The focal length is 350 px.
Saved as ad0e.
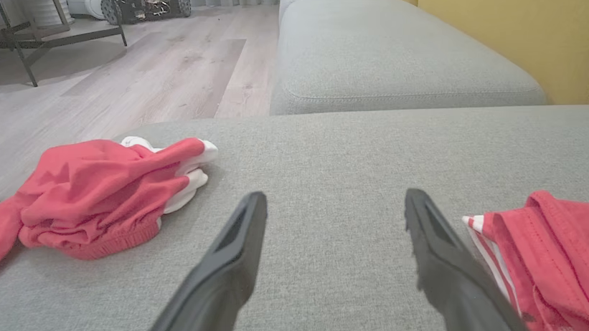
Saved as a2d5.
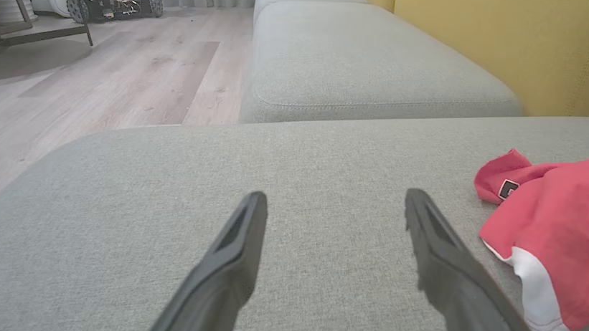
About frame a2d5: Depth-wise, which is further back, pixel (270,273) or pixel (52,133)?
pixel (52,133)
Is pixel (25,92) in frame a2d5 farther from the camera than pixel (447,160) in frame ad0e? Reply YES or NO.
YES
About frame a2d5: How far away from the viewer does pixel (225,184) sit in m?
about 0.34 meters
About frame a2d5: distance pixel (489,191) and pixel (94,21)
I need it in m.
about 3.33 meters
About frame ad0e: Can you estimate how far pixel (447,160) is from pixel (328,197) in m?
about 0.14 meters
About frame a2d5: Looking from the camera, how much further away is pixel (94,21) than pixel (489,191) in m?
about 2.60 meters
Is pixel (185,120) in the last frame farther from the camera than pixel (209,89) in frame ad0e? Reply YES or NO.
NO
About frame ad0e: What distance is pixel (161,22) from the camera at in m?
about 3.02 meters
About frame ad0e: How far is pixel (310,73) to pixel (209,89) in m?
about 1.04 meters
